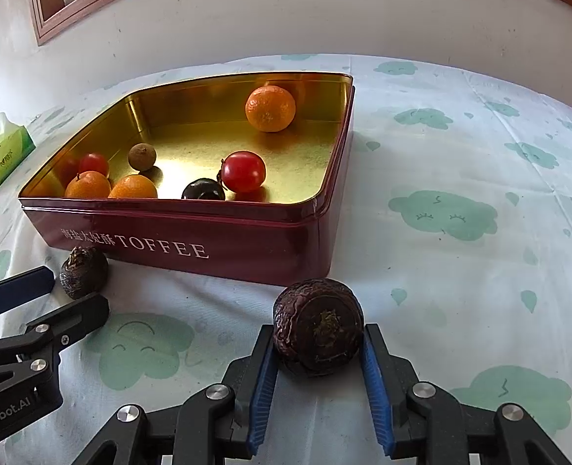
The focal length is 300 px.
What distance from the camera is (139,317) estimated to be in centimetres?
14.2

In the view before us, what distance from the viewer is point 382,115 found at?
0.271 meters

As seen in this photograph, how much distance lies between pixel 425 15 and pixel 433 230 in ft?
1.727

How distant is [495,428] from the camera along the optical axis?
0.052 m

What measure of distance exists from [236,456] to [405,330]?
91mm

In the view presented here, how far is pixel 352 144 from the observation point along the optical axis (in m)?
0.233

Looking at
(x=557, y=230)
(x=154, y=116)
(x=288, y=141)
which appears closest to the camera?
(x=557, y=230)

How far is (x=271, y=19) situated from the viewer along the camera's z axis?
0.509 m

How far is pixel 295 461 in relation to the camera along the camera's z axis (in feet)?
0.294

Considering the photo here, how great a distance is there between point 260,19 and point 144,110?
1.275 feet

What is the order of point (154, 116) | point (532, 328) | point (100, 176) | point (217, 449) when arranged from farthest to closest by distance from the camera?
point (154, 116) → point (100, 176) → point (532, 328) → point (217, 449)

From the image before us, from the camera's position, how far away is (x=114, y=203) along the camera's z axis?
0.431 ft

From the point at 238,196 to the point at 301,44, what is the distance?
49.8cm

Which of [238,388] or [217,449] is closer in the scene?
[217,449]

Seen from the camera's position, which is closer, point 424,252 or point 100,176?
point 424,252

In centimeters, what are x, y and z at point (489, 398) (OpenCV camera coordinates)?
(8.5, 7.0, 9.2)

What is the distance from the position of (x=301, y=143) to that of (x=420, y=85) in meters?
0.222

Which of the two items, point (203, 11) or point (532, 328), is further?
point (203, 11)

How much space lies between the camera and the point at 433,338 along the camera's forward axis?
0.117 m

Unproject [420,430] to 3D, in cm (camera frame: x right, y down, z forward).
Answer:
(3.3, 5.0, 5.9)

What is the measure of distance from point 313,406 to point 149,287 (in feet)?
0.351

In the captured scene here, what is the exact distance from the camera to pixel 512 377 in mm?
96

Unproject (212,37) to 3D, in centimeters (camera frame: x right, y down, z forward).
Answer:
(-17.1, -42.9, 55.4)
